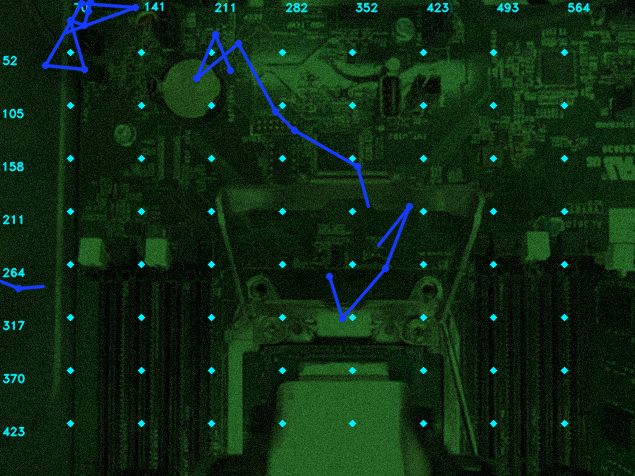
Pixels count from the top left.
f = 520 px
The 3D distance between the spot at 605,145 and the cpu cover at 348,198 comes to 87 millimetres.
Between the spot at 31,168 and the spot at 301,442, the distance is 116 millimetres.
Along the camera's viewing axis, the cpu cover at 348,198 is 172 millimetres out.
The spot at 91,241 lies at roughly 156 millimetres from the camera.
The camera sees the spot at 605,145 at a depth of 171 millimetres.
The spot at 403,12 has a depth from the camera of 173 millimetres.
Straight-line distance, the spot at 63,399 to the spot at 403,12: 172 millimetres.
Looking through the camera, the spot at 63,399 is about 169 millimetres away.
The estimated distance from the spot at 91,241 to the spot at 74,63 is 63 millimetres.
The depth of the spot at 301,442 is 158 millimetres.
